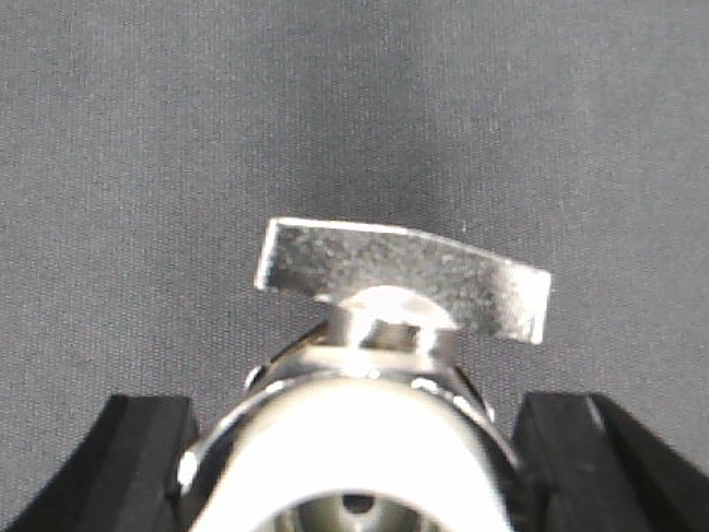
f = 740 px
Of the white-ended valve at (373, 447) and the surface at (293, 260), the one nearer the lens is the white-ended valve at (373, 447).
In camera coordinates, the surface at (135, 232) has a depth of 33.6cm.
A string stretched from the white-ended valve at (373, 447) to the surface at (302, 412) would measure 1.1cm.
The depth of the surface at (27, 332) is 32.7cm.
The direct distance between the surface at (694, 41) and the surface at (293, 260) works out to 31.2cm.
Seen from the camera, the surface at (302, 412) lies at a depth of 9.9cm.
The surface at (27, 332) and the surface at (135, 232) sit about 6.3cm from each other.
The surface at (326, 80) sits 35.0cm from the camera.
